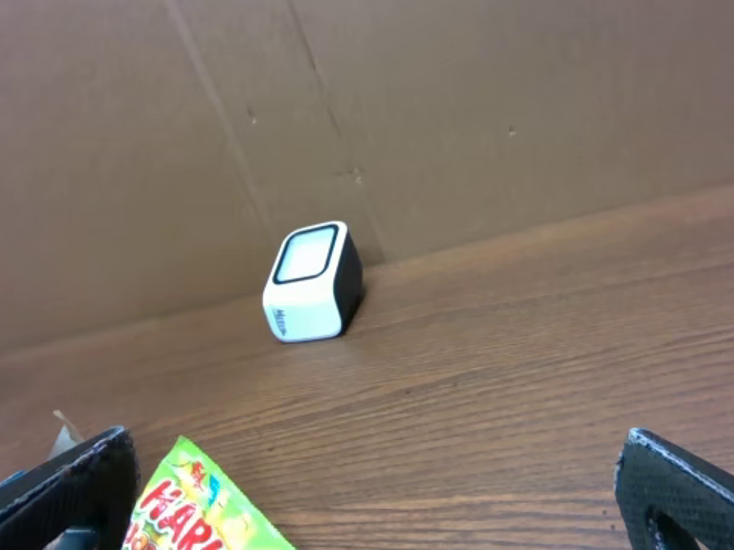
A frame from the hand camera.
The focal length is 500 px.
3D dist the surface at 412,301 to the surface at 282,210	239 mm
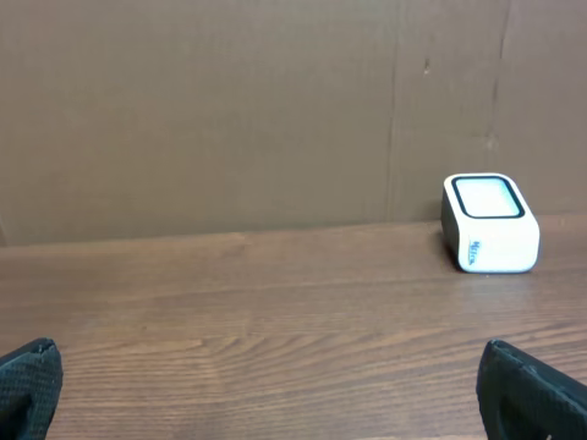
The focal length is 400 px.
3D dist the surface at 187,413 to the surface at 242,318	131 mm
